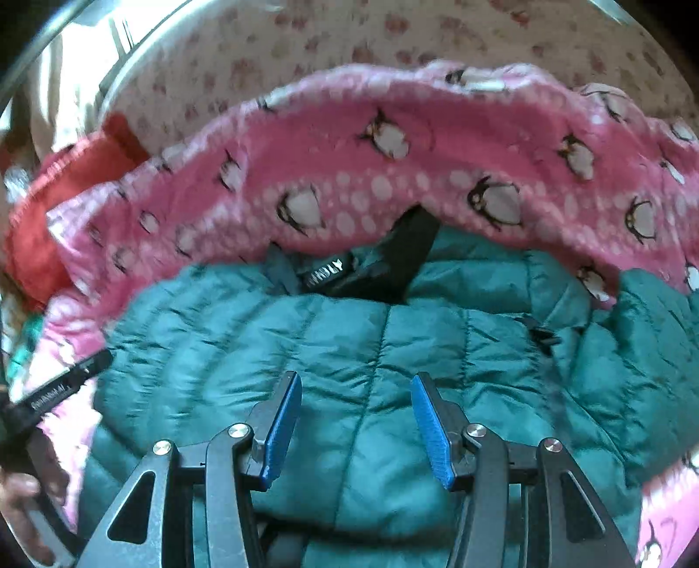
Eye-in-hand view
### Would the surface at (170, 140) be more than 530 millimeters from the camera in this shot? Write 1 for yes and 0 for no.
0

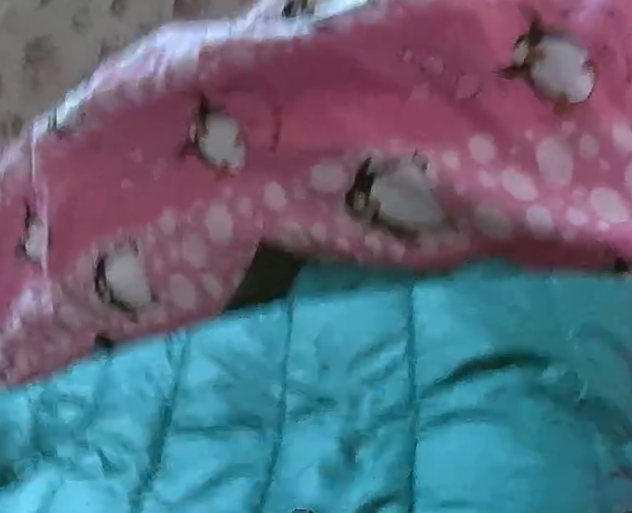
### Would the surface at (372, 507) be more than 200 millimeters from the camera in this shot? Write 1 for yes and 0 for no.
0

